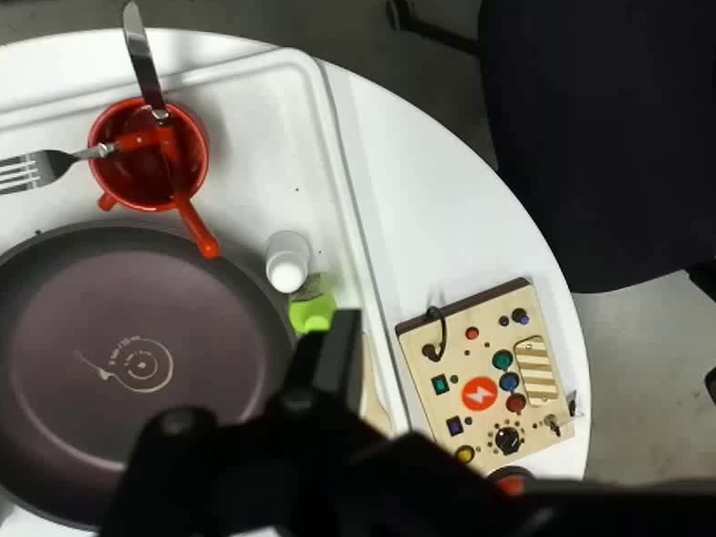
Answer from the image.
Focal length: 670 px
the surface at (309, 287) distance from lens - 0.629 m
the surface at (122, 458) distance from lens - 0.707 m
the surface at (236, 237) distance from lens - 0.655 m
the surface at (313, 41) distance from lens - 1.379 m
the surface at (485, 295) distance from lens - 0.686 m
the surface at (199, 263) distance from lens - 0.641 m
